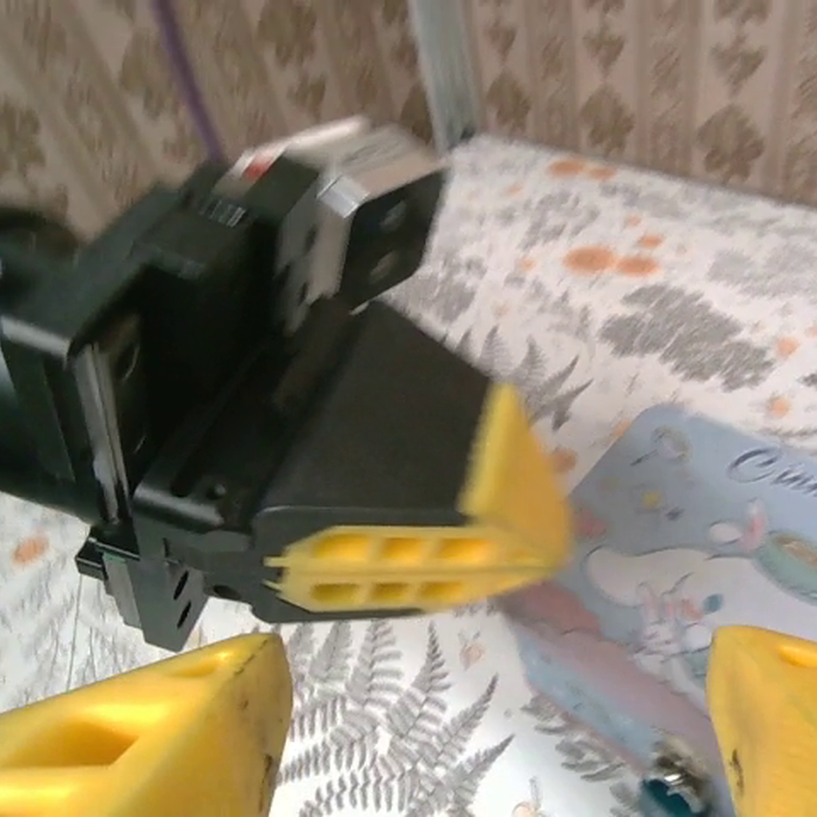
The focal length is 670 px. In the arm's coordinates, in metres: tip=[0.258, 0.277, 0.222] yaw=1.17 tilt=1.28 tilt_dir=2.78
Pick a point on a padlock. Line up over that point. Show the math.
Padlock: pixel (673, 788)
Spot straight below the gripper: below the picture
Error right in the picture ≈ 0.037 m
Error up in the picture ≈ 0.035 m
Picture right, in the arm's axes = (cos(yaw), sin(yaw)) = (cos(1.17), sin(1.17)) = (0.390, 0.921)
Picture up, in the arm's axes = (-sin(yaw), cos(yaw)) = (-0.921, 0.390)
Move = error right × picture right + error up × picture up = 0.037 × (0.390, 0.921) + 0.035 × (-0.921, 0.390) = (-0.018, 0.048) m
New position = tip + move = (0.258, 0.277) + (-0.018, 0.048) = (0.240, 0.325) m
Length of the move = √((-0.018)² + 0.048²) = 0.051 m
Already lined up (within 0.02 m)? 0.051 ≥ 0.02, so no
